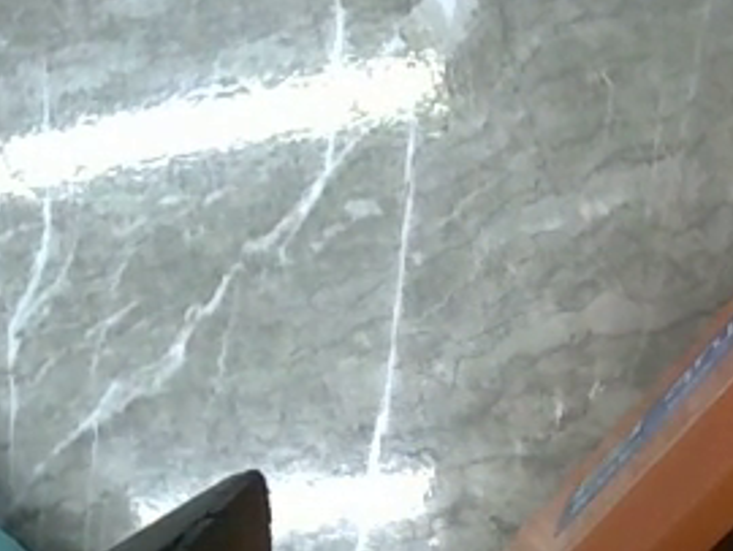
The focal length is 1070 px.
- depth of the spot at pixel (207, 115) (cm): 28
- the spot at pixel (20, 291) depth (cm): 31
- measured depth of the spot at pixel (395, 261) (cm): 27
